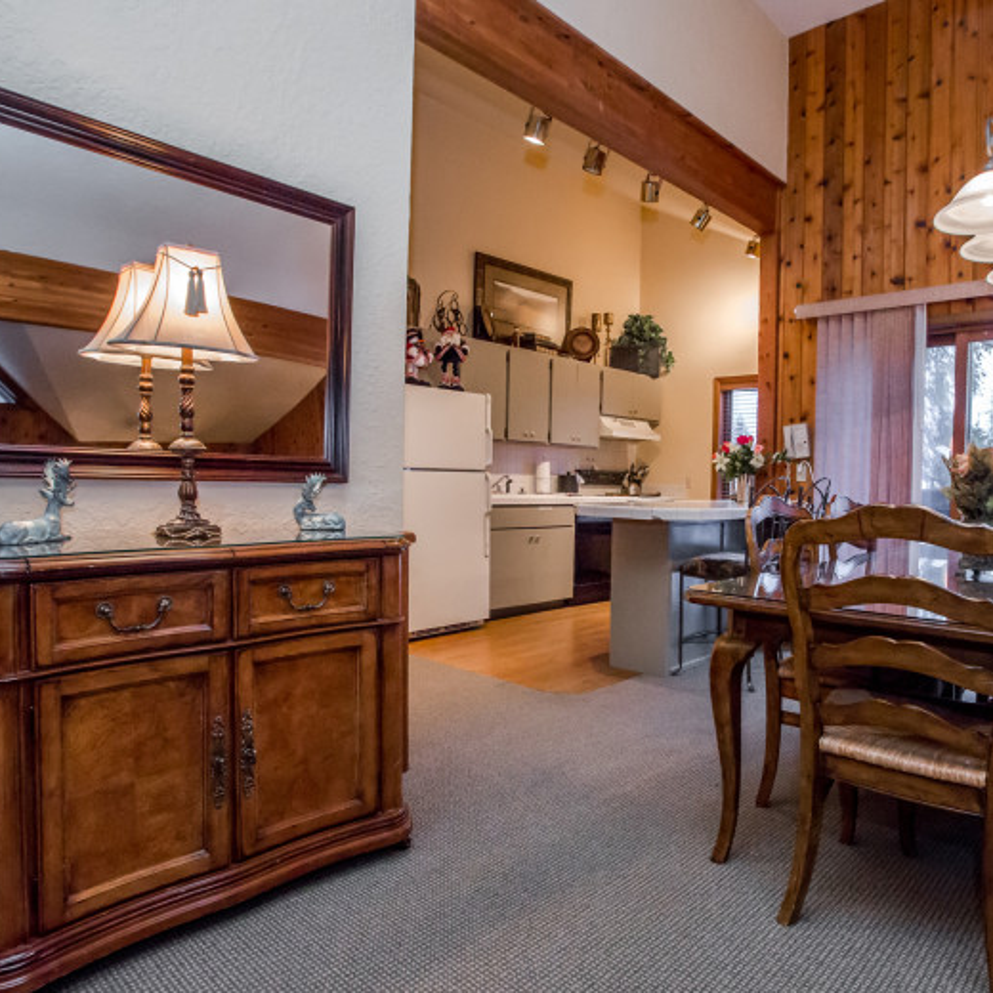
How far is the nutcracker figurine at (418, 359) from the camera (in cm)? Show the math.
Edges: (418, 328), (418, 384)
True span ≈ 36.4 cm
Apparent span = 384 − 328 = 56 px
Focal length ≈ 730 px
Depth = focal length × true span ÷ apparent span = 730 × 36.4 ÷ 56 = 474.5 cm
